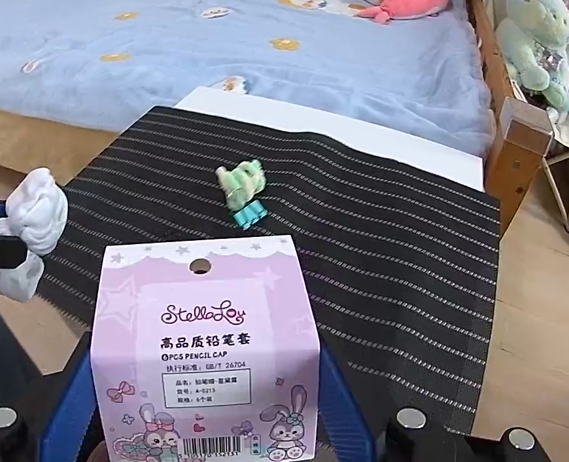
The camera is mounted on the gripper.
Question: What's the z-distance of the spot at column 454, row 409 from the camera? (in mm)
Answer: Roughly 246 millimeters

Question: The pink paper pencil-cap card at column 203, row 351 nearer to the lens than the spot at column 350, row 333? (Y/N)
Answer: Y

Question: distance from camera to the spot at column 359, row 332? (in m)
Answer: Roughly 0.286 meters

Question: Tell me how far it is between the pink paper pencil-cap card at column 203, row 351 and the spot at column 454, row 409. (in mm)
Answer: Roughly 224 millimeters

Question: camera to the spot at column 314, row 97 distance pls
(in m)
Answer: Roughly 0.596 meters

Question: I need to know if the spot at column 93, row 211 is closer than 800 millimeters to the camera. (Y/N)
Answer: Y

